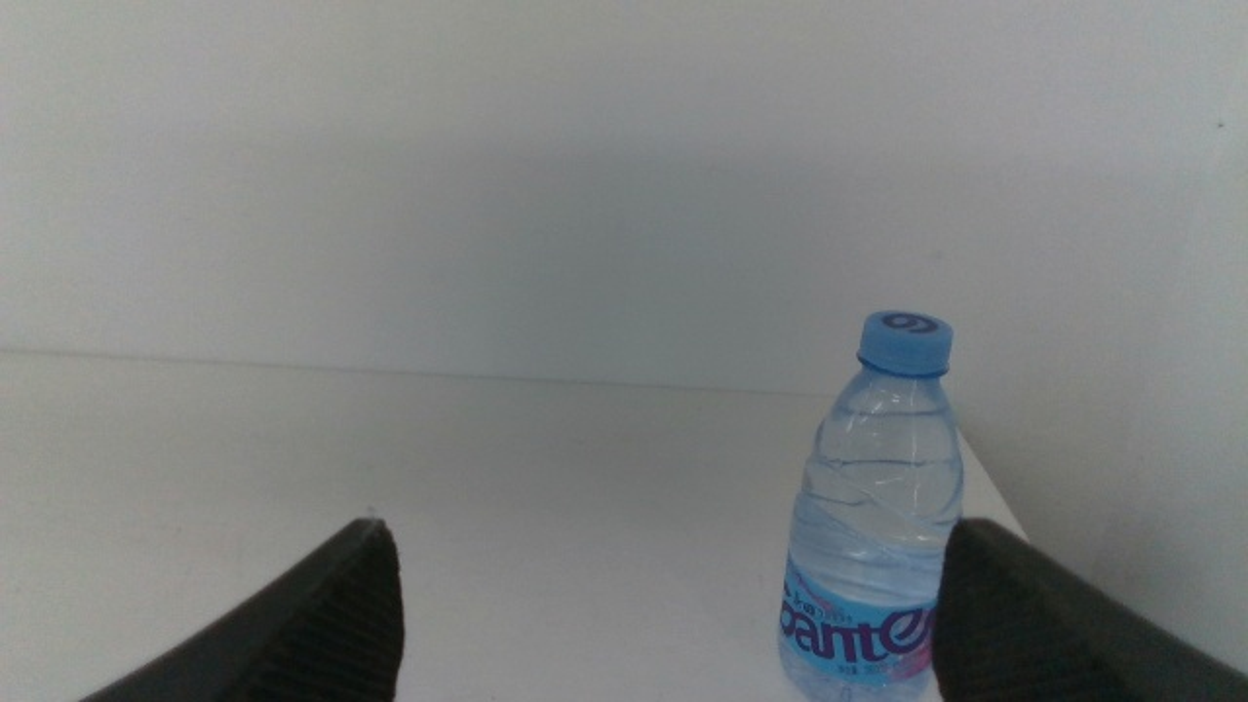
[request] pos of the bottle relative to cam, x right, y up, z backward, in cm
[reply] (9.4, -5.7, -32.7)
